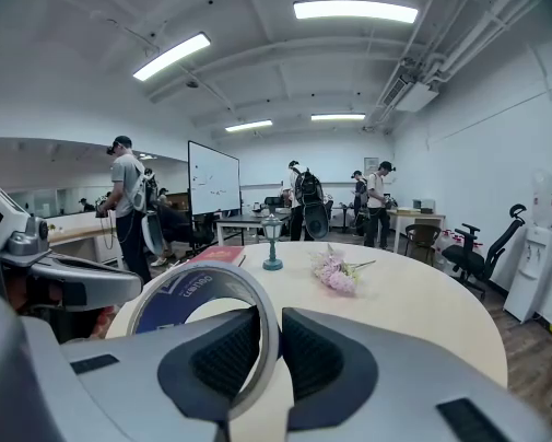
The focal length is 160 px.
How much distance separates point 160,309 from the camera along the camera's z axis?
99mm

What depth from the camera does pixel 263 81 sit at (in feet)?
9.761

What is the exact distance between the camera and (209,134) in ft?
16.109

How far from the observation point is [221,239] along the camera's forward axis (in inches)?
80.24

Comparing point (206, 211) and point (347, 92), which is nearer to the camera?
point (206, 211)

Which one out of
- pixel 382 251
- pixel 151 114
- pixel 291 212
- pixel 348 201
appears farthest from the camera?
pixel 348 201

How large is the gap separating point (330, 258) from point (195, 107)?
194.27 inches

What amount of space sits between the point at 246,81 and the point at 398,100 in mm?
3135

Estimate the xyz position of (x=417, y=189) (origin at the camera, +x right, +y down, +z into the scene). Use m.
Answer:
(3.291, -0.749, 3.192)

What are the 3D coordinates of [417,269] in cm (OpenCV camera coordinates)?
(51.4, 17.2, 48.5)

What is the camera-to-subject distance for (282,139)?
4.963 meters

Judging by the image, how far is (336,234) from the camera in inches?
173.50

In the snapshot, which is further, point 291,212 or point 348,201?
point 348,201

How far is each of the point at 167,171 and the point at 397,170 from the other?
272.37 inches

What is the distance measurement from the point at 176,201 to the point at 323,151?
4833 mm

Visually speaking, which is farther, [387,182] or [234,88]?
[387,182]

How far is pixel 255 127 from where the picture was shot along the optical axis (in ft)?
15.437

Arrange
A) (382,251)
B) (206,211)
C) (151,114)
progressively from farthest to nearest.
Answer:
(151,114), (206,211), (382,251)

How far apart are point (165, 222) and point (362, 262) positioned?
2.620 meters

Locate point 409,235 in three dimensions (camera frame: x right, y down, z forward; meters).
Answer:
(2.047, 0.211, 2.154)

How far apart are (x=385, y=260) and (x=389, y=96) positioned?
3.752 meters

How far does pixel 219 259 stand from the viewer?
21.44 inches

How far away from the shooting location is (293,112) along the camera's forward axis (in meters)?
4.110
